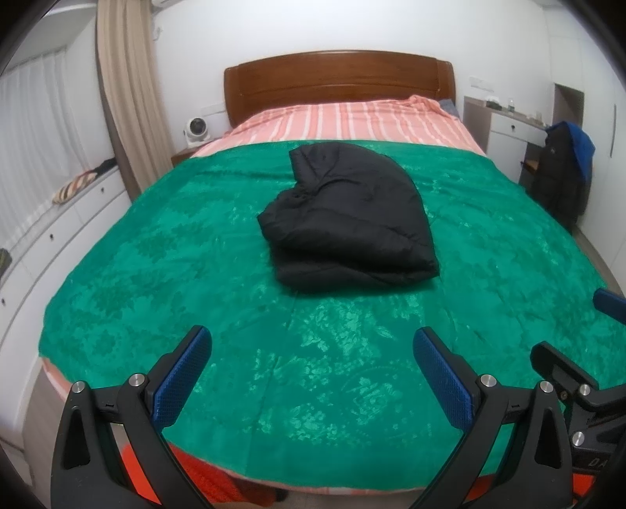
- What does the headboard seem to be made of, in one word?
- Wood
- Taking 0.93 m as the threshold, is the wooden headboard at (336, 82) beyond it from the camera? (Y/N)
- Y
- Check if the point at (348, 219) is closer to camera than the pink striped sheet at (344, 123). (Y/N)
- Y
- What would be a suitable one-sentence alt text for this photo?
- A folded black padded garment lies on a green bedspread in a bedroom, with gripper jaws in the foreground.
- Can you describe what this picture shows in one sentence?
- Black gripper jaws with blue pads reach toward a bed with a green patterned cover, where a dark puffy item is folded, in a white-walled room with curtains and cabinets.
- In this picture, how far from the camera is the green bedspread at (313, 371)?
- 0.28 m
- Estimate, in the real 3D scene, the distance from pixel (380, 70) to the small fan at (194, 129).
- 1.59 m
